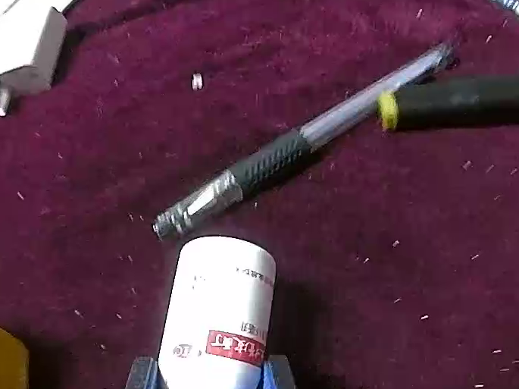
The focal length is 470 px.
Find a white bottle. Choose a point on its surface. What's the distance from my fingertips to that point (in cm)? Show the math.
Where the fingertips would meet: at (207, 384), depth ≈ 12.9 cm
White bottle: at (214, 336), depth ≈ 10.5 cm
Forward = object depth − fingertip depth = 10.5 − 12.9 = -2.4 cm
Right of the fingertips ≈ 0.1 cm
Down from the fingertips ≈ -1.8 cm
Distance = √(forward² + right² + down²) = √((-2.4)² + 0.1² + (-1.8)²) = 3.0 cm
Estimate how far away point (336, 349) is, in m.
0.133
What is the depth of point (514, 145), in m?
0.142
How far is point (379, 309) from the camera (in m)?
0.134
